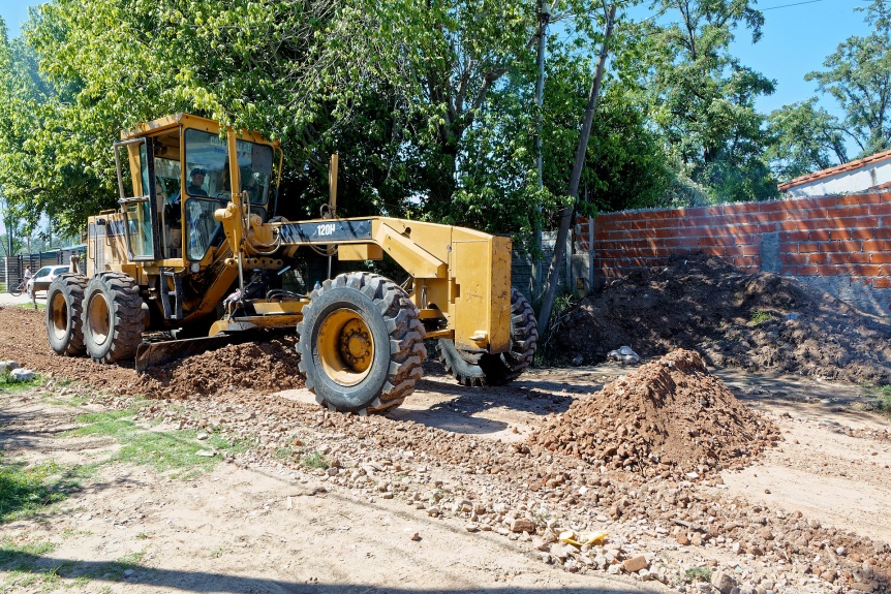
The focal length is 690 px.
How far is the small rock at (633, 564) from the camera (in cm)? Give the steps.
Opposite edges: (622, 569), (647, 560)
True size ≈ 13.4 cm
Size in the image = √((647 − 622)² + (569 − 560)²) = 27 px
Distance from the camera = focal length × true size / size in the image = 690 × 13.4 / 27 = 342.4 cm
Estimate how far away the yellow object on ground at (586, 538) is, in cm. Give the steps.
Opposite edges: (558, 538), (606, 539)
True size ≈ 26.7 cm
Size in the image = √((606 − 558)² + (539 − 538)²) = 48 px
Distance from the camera = focal length × true size / size in the image = 690 × 26.7 / 48 = 383.8 cm
